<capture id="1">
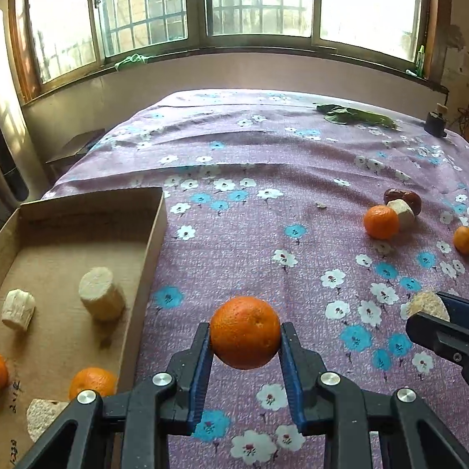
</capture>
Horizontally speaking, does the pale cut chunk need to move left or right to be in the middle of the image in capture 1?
Right.

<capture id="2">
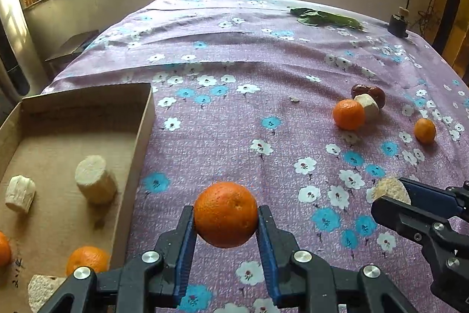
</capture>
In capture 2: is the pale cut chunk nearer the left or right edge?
Left.

